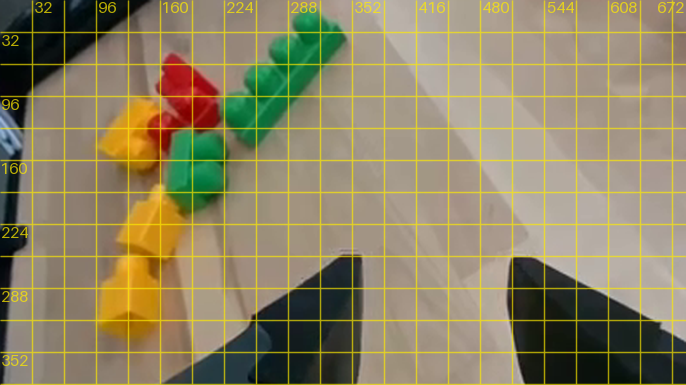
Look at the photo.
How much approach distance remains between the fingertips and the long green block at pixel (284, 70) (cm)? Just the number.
37.6

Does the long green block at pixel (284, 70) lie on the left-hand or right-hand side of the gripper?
left

